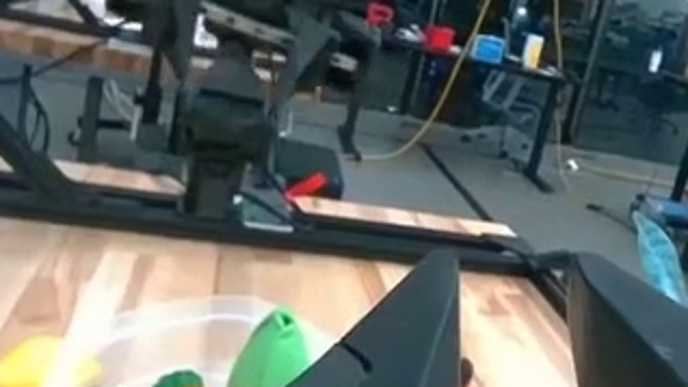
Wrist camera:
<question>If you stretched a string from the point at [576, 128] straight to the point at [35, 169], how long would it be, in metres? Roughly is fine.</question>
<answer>4.5 m</answer>
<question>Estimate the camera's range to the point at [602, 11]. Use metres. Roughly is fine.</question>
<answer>4.6 m</answer>
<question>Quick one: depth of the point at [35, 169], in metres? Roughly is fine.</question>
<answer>0.7 m</answer>
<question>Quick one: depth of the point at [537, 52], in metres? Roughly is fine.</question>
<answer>4.2 m</answer>
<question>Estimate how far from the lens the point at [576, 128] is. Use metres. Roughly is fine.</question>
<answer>4.8 m</answer>
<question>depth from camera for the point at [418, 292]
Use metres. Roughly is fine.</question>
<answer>0.1 m</answer>
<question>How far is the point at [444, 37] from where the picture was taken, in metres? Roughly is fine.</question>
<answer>4.3 m</answer>
